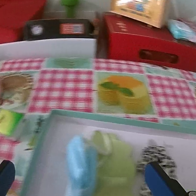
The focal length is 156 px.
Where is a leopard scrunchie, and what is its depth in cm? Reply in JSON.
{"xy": [154, 152], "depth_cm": 19.4}
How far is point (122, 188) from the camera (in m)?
0.189
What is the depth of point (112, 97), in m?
0.295
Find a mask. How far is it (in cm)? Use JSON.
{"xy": [79, 180], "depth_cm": 14.6}
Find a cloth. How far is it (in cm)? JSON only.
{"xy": [111, 193], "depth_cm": 17.9}
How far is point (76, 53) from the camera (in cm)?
40.8
